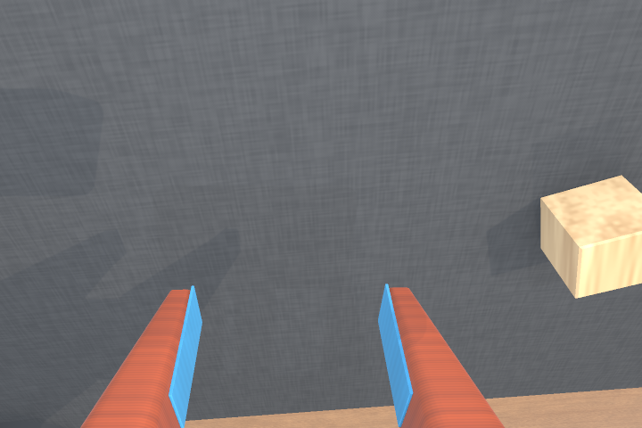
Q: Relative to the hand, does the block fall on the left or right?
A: Right.
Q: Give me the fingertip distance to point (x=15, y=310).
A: 17.8cm.
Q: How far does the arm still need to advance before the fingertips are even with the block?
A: 4.8cm.
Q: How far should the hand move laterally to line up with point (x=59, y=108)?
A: Left 7.9cm.
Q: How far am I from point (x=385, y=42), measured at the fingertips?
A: 8.9cm.
